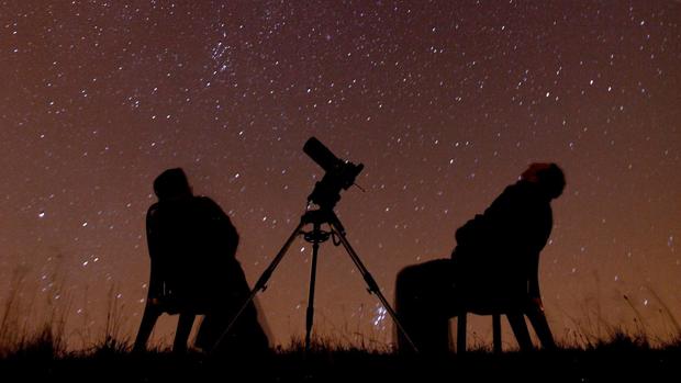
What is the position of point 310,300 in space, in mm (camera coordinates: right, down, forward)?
(-186, 668, 3703)

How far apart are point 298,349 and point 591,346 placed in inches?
74.2

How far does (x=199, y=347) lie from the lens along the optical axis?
3857mm

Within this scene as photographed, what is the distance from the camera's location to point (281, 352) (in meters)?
3.91

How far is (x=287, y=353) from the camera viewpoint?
12.6 ft

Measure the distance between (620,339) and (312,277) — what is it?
2036mm

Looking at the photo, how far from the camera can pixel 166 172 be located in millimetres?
3881

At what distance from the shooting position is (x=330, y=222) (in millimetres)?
3725

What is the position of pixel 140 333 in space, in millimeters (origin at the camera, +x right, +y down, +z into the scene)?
(-1127, 796, 3389)

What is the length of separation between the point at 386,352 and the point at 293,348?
64 centimetres

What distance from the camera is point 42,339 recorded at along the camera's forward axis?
3477mm

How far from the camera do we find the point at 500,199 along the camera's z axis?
11.6 feet

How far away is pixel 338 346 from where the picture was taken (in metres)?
3.97

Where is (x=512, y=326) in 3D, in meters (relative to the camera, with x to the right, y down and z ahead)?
(0.97, 0.76, 3.40)

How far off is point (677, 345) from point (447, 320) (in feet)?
4.79

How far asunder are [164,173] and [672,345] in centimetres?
339

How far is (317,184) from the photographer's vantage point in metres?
3.73
